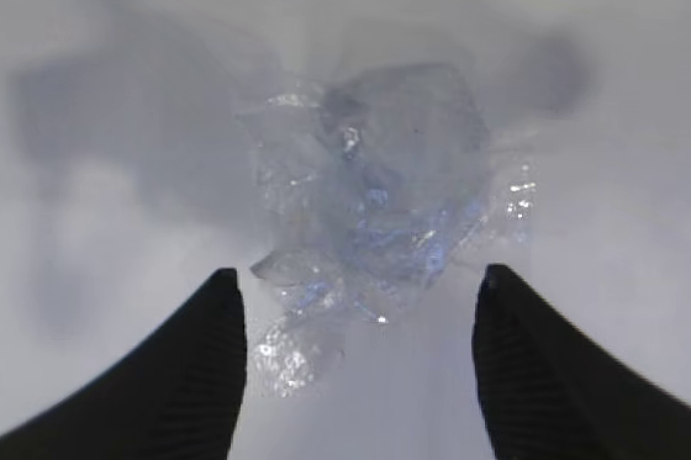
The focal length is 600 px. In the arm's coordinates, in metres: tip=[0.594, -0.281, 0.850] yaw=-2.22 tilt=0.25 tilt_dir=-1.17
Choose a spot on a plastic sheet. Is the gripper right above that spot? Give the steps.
Plastic sheet: at (374, 205)
Going straight down, the gripper lands at: (330, 205)
Gap right in the image ≈ 0.013 m
Gap up in the image ≈ 0.000 m
Image right, in the arm's axes = (cos(yaw), sin(yaw)) = (cos(-2.22), sin(-2.22)) = (-0.605, -0.797)
Image up, in the arm's axes = (-sin(yaw), cos(yaw)) = (0.797, -0.605)
Move = gap right · image right + gap up · image up = 0.013 · (-0.605, -0.797) + 0.000 · (0.797, -0.605) = (-0.008, -0.010) m
Target = tip + move = (0.594, -0.281) + (-0.008, -0.010) = (0.586, -0.291) m
Length of the move = √((-0.008)² + (-0.010)²) = 0.013 m
Lined up (within 0.02 m)? 0.013 < 0.02, so yes
